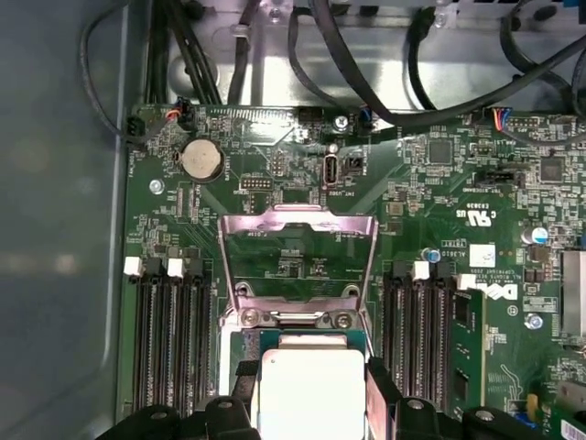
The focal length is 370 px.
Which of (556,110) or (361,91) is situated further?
(556,110)

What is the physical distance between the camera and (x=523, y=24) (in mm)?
205

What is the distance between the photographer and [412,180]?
18.7 cm

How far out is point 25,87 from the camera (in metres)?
0.121

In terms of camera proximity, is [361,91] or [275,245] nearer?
[361,91]

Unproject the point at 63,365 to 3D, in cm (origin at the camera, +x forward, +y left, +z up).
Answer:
(14.4, 9.1, -5.7)

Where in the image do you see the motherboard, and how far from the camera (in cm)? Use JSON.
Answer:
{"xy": [276, 175], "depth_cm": 18.8}

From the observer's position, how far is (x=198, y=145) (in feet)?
0.600

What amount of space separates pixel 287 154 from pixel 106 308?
0.387ft

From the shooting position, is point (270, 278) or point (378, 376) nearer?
point (378, 376)

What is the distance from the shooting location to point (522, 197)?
18.6 centimetres

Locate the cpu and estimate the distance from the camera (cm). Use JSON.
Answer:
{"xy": [311, 390], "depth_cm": 14.5}

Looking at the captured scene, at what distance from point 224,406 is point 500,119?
16.9 centimetres

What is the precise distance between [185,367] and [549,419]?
17.1cm

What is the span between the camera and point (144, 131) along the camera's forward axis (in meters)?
0.188

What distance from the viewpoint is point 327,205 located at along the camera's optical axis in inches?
7.36

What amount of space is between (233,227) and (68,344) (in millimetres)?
84

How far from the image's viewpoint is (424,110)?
193 mm

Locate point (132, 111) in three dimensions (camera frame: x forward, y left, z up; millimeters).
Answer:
(190, 83, 59)
